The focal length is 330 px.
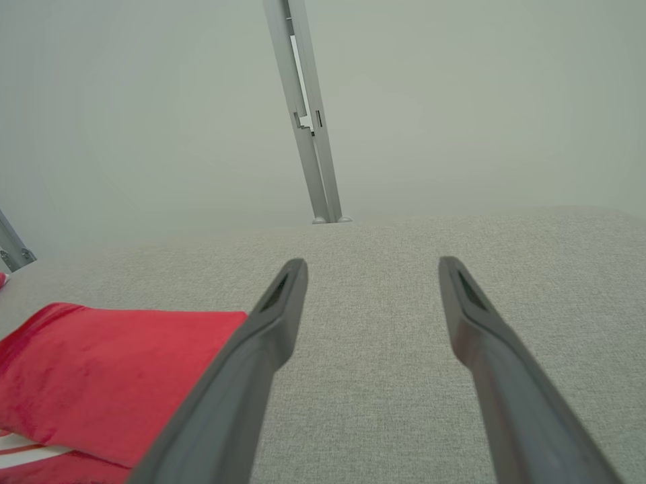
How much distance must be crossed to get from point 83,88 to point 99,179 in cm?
23.6

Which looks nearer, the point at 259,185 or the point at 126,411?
the point at 126,411

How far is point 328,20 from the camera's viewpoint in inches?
25.08

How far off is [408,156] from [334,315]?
51.6 centimetres

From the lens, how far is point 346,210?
0.839 metres

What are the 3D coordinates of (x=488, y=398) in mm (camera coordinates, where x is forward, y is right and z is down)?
(67, 35, 34)

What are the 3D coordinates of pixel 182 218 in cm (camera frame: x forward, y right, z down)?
(96.3, -38.6, -6.6)

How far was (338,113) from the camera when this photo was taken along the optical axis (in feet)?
2.373

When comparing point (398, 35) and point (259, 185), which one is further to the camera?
point (259, 185)

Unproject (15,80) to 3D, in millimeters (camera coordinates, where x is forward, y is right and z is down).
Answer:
(850, -753, -397)

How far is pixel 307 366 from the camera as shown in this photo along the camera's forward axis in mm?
288

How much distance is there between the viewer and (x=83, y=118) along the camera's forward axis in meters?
0.867

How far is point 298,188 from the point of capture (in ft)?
2.778

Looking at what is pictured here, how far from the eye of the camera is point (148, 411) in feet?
0.812

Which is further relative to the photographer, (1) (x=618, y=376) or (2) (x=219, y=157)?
(2) (x=219, y=157)

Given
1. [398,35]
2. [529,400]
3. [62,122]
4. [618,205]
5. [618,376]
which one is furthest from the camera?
[62,122]

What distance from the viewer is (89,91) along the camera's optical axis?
0.827 meters

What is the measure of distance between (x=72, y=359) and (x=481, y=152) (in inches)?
29.41

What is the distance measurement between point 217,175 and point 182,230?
0.214 meters

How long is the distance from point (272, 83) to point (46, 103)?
1.949 ft

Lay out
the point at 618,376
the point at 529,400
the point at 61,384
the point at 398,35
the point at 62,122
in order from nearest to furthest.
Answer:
the point at 529,400, the point at 618,376, the point at 61,384, the point at 398,35, the point at 62,122

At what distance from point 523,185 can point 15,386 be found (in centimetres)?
85.8

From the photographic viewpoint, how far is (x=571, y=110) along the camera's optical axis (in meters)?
0.614
